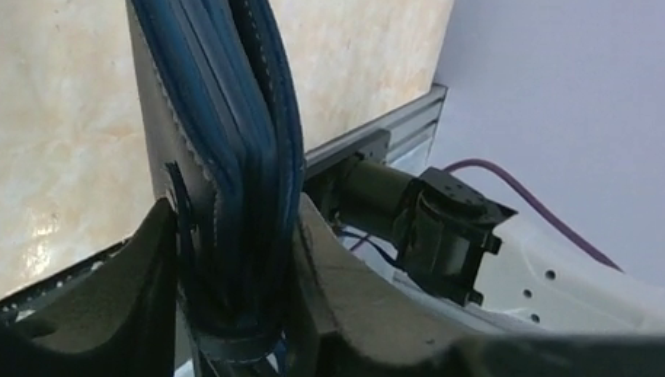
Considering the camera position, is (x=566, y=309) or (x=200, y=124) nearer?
(x=200, y=124)

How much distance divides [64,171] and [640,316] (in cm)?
37.3

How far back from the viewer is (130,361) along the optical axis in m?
0.070

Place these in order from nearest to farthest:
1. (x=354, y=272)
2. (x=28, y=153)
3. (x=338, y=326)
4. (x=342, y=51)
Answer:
(x=338, y=326) < (x=354, y=272) < (x=28, y=153) < (x=342, y=51)

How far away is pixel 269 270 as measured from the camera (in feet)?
0.393

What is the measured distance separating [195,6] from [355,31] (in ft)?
1.336

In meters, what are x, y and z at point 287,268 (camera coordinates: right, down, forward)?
(-0.009, 0.015, 0.121)

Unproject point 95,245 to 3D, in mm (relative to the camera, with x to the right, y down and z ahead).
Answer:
(-118, 29, 304)

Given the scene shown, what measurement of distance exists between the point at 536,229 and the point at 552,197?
331mm

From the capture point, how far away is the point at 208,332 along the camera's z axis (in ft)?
0.399

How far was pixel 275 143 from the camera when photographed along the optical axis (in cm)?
11.6

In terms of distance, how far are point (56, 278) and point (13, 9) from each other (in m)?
0.134

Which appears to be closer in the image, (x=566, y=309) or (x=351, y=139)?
(x=566, y=309)

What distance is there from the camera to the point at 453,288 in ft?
1.669

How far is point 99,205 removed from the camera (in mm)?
296

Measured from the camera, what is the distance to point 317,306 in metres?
0.087

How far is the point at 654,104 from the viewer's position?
0.736 m

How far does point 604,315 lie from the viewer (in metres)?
0.455

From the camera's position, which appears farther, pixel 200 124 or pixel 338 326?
pixel 200 124

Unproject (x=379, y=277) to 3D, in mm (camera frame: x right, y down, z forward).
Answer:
(6, 13, 98)

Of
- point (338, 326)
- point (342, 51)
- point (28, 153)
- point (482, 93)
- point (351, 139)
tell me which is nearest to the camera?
point (338, 326)

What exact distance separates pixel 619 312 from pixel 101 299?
430 mm

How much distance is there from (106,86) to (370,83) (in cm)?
34.4
